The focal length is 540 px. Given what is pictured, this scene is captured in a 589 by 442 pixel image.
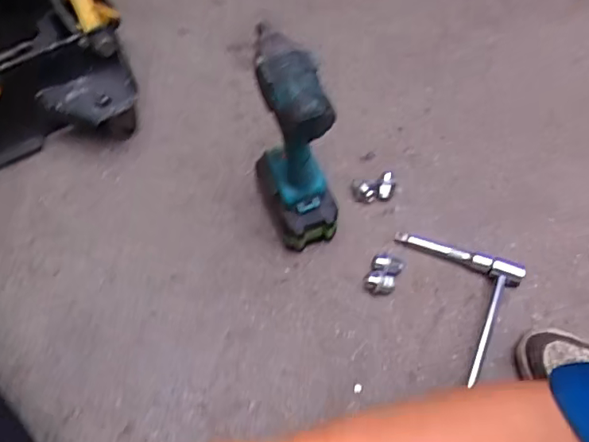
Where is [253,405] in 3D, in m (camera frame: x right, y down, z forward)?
(-0.048, 0.215, 0.632)

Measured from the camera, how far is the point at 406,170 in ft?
2.560

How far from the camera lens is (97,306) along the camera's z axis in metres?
0.701

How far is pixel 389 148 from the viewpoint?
2.643ft

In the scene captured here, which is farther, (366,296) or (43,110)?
(43,110)

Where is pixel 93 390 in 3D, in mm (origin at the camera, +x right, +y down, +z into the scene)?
(-240, 202, 647)

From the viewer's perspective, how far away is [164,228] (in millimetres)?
775

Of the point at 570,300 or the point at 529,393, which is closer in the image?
the point at 529,393

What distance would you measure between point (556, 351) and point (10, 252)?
2.361ft

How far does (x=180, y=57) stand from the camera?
970mm

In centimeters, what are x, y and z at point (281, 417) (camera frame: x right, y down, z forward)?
(-1.5, 22.8, 62.9)

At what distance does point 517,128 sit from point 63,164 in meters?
0.694

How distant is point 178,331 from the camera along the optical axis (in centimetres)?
67.7

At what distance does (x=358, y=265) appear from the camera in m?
0.736

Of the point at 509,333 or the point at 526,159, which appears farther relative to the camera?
the point at 526,159

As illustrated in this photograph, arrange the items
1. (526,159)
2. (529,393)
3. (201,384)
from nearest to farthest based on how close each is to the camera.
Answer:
(529,393)
(201,384)
(526,159)

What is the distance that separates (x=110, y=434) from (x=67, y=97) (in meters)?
0.455

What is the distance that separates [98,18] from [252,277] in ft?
1.324

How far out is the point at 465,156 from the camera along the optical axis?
0.814 metres

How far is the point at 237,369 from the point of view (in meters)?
0.659

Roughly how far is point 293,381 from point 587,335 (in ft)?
1.180

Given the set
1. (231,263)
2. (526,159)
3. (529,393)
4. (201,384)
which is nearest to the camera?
(529,393)

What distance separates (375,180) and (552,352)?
0.310 meters
